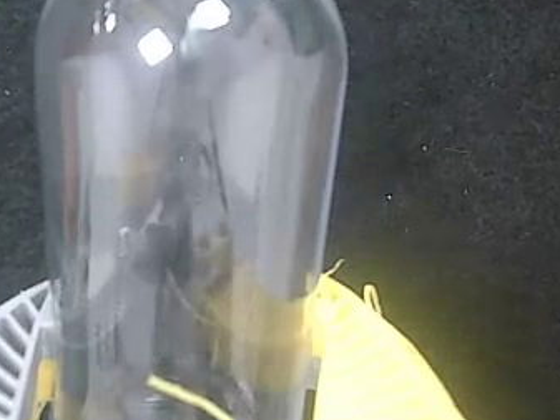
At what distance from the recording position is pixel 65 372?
0.11 meters

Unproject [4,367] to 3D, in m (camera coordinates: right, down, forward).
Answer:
(-0.038, 0.022, 0.101)

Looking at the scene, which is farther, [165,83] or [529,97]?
[529,97]

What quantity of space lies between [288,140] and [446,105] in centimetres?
10.1

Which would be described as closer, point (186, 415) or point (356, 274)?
point (186, 415)

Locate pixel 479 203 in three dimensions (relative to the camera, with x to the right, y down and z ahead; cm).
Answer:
(4.8, -0.2, 19.5)

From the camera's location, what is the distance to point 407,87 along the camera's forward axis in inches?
7.58

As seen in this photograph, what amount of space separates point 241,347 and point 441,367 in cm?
9.8

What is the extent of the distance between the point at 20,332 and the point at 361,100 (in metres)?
0.11

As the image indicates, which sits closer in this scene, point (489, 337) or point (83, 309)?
point (83, 309)

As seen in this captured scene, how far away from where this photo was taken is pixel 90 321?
10.6 centimetres

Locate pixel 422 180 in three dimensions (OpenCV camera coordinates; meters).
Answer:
(0.035, -0.007, 0.192)

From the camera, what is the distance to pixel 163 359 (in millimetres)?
106

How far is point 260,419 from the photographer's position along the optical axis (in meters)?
0.11

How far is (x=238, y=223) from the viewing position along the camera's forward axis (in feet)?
0.34

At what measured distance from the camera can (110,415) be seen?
0.11 m

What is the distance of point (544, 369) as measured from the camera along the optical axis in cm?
19.7

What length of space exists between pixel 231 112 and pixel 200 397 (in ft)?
0.14

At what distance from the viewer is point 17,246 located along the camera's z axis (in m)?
0.17

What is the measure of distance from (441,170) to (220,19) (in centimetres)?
10.9
